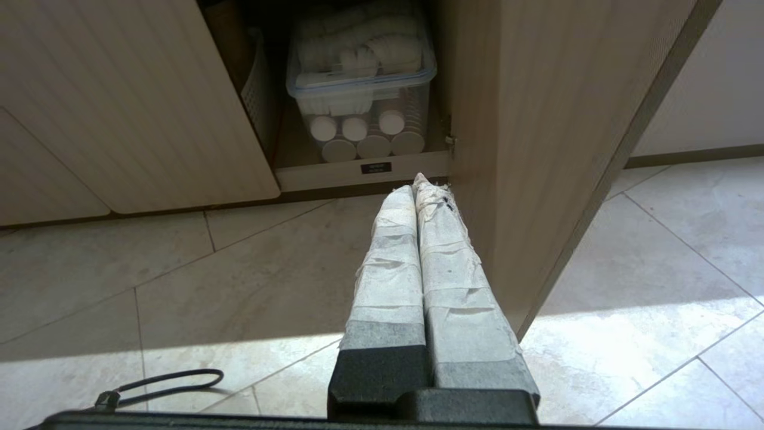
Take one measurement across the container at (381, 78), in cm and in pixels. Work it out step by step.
True size ≈ 29.5 cm
Edges: (286, 87), (435, 73)
Size in the image = √((435 - 286)² + (87 - 73)²) = 150 px
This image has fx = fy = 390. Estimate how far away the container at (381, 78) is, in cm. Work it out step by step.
Distance = focal length × true size / size in the image = 390 × 29.5 / 150 = 76.7 cm
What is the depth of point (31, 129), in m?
0.72
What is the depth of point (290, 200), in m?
0.97
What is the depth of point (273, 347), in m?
0.74
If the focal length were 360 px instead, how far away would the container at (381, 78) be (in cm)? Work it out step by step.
Distance = focal length × true size / size in the image = 360 × 29.5 / 150 = 70.8 cm
